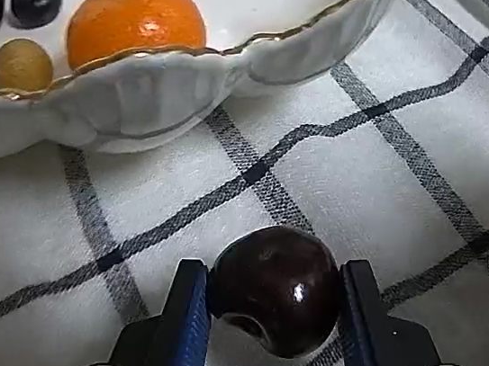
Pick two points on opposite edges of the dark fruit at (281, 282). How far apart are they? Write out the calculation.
Physical size ≈ 2.4 cm
Opposite edges: (249, 333), (312, 235)
Apparent size = √((312 − 249)² + (333 − 235)²) = 117 px
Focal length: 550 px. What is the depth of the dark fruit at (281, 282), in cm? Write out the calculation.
Distance = focal length × physical size / apparent size = 550 × 2.4 / 117 = 11.3 cm
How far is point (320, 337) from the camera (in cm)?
11.1
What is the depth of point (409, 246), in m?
0.159
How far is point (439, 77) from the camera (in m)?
0.210
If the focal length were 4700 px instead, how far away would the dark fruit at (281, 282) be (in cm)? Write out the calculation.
Distance = focal length × physical size / apparent size = 4700 × 2.4 / 117 = 96.4 cm
